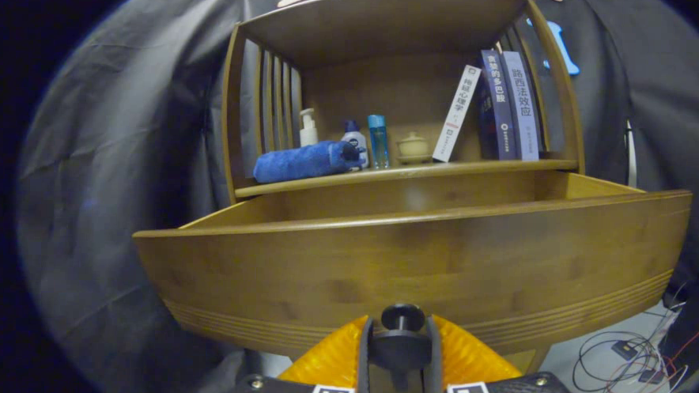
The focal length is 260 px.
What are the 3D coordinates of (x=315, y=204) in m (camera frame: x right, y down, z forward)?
(-0.063, 0.016, 0.477)

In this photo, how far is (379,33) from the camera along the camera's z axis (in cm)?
49.2

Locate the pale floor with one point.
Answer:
(591, 358)

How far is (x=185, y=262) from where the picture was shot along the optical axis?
0.183 meters

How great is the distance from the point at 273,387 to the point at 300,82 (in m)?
0.756

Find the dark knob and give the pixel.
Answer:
[401,319]

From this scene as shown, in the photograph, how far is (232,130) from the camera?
0.387 metres

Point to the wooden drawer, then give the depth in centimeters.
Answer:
(410, 274), 13.9 centimeters

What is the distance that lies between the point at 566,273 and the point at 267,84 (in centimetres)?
60.2

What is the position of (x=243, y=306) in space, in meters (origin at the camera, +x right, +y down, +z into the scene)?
(-0.089, 0.094, 0.175)

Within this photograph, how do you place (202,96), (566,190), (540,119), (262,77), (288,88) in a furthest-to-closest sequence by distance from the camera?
(202,96) → (288,88) → (262,77) → (540,119) → (566,190)

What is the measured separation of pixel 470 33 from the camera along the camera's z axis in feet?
1.497

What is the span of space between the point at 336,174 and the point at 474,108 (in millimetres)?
421

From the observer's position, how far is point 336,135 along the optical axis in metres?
0.697

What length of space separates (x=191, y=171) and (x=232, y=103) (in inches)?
18.57

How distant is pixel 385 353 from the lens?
0.108 metres

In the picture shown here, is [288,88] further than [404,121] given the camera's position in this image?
No

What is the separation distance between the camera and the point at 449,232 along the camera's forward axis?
12.9cm

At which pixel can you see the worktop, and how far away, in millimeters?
(404, 170), 332 millimeters

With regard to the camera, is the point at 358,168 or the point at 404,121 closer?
the point at 358,168

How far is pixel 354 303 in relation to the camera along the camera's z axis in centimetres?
15.1
